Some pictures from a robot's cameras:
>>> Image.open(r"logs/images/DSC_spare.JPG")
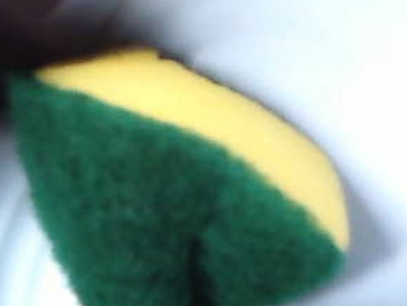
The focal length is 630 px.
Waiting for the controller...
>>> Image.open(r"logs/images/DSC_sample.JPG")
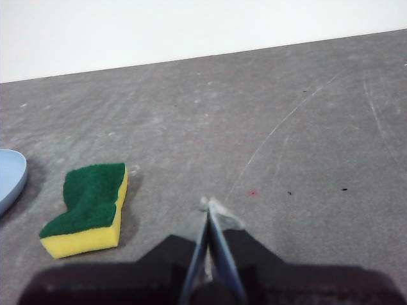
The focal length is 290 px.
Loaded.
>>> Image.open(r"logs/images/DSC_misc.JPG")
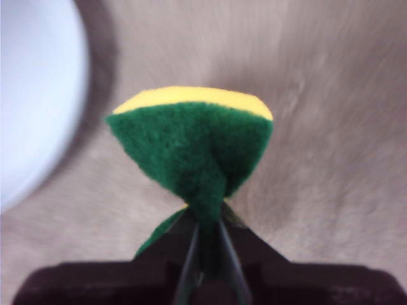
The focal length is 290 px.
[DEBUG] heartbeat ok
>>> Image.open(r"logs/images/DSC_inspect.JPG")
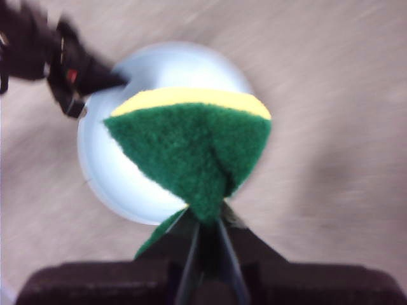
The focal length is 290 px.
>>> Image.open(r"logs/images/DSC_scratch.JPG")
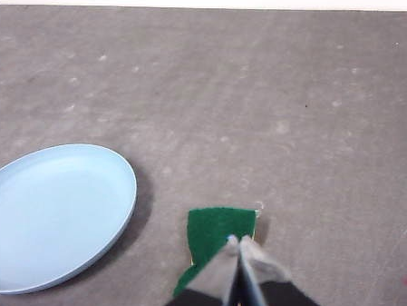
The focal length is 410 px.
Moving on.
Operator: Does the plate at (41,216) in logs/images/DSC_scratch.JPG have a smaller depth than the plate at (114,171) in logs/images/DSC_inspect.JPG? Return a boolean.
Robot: false
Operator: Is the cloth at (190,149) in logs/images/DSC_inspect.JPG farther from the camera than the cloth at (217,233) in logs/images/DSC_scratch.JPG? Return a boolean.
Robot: false
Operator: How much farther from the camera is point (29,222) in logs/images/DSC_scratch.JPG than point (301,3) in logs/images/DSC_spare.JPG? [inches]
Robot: 11.3 in
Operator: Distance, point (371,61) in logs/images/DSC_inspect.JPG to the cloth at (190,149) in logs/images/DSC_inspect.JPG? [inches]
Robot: 14.8 in
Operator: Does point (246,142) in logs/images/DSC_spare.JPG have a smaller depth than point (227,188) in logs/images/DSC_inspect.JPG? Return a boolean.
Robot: false
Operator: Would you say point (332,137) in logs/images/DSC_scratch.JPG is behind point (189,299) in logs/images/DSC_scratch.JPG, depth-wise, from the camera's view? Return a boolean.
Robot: true
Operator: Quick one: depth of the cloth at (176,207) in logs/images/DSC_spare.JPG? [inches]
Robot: 5.4 in
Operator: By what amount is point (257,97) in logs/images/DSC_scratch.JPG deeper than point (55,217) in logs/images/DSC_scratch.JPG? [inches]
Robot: 4.7 in
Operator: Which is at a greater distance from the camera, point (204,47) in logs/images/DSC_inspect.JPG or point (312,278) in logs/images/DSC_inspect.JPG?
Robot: point (204,47) in logs/images/DSC_inspect.JPG
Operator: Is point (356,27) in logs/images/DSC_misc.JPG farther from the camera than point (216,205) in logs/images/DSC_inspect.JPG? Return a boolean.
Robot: true
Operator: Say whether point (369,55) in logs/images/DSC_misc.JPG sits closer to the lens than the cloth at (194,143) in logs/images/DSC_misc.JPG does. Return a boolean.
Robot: false
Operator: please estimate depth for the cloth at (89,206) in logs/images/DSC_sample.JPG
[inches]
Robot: 11.1 in
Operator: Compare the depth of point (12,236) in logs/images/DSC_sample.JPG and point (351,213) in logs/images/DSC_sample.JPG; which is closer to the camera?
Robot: point (351,213) in logs/images/DSC_sample.JPG
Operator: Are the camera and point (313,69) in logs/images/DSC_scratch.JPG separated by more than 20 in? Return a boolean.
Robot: true
